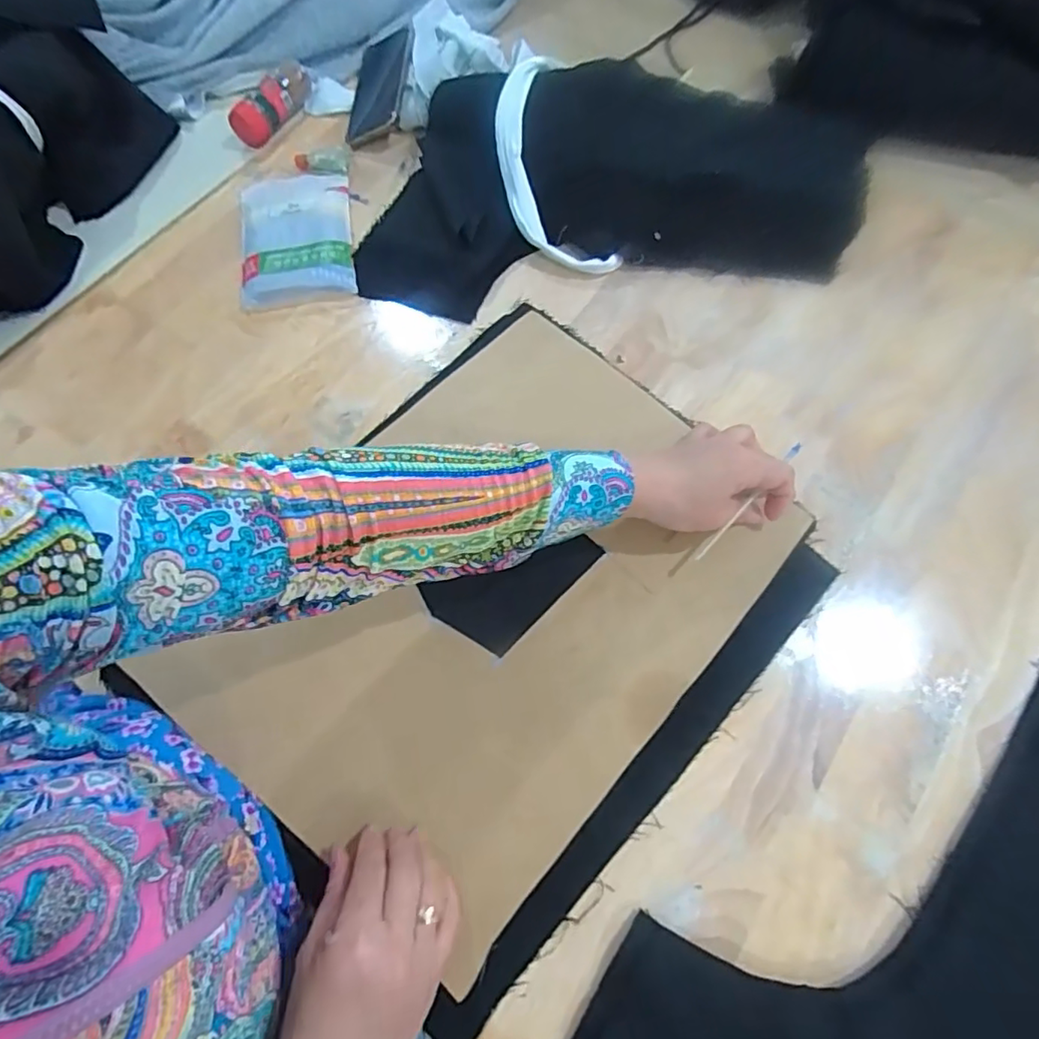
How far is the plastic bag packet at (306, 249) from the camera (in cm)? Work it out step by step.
Edge pixels: (299, 174), (298, 301)
Real size ~ 13.1 cm
Apparent size = sqrt((299 - 298)**2 + (301 - 174)**2) = 127 px
Focal length ~ 580 px
Distance = focal length * real size / apparent size = 580 * 13.1 / 127 = 59.8 cm
